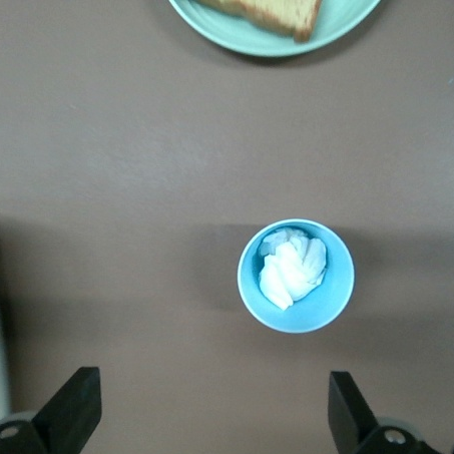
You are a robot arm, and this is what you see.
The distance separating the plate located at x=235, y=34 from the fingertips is 28cm.
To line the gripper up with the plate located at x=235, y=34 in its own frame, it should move 1cm right and 22cm up.
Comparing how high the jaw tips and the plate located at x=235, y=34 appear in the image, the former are lower.
